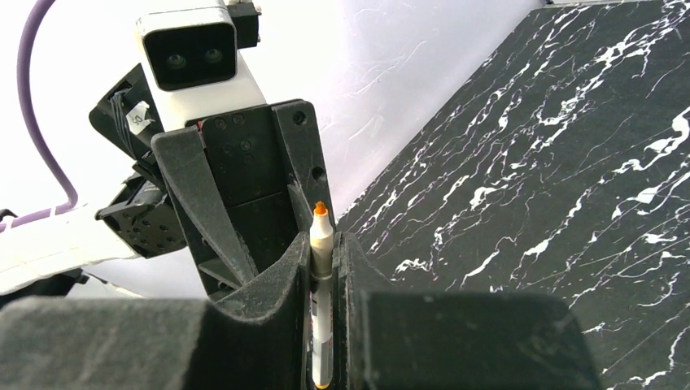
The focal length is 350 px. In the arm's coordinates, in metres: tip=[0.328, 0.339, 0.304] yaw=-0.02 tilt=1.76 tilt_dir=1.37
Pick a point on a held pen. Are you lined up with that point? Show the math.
Held pen: at (320, 236)
Spot straight below the gripper: below the picture
Error right in the picture ≈ 0.013 m
Error up in the picture ≈ -0.021 m (measured in the arm's xy plane; from this camera angle, the point appears above the landing spot)
Picture right, in the arm's axes = (cos(yaw), sin(yaw)) = (cos(-0.02), sin(-0.02)) = (1.000, -0.020)
Picture up, in the arm's axes = (-sin(yaw), cos(yaw)) = (0.020, 1.000)
Move = error right * picture right + error up * picture up = 0.013 * (1.000, -0.020) + (-0.021) * (0.020, 1.000) = (0.013, -0.021) m
New position = tip + move = (0.328, 0.339) + (0.013, -0.021) = (0.341, 0.318) m
Distance to move = sqrt(0.013^2 + (-0.021)^2) = 0.025 m
Lined up (within 0.02 m)? 0.025 >= 0.02, so no
